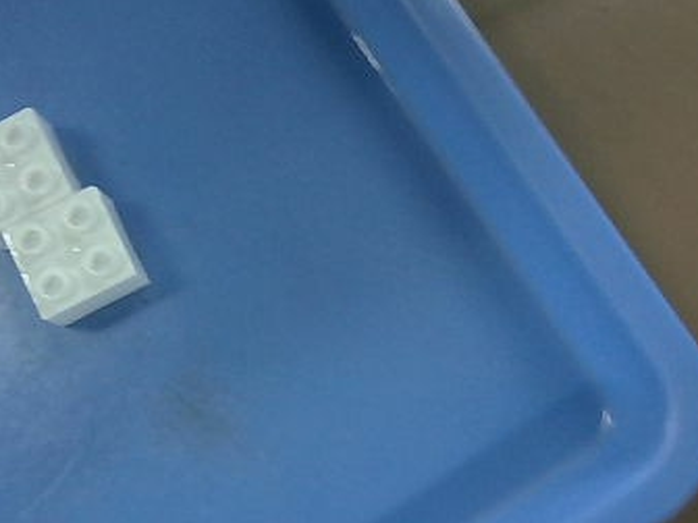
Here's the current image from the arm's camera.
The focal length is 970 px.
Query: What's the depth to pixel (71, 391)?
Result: about 31 cm
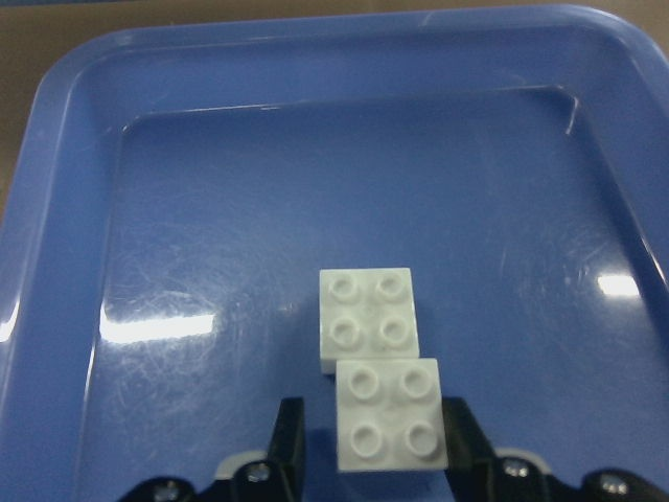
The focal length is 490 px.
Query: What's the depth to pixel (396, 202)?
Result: about 21 cm
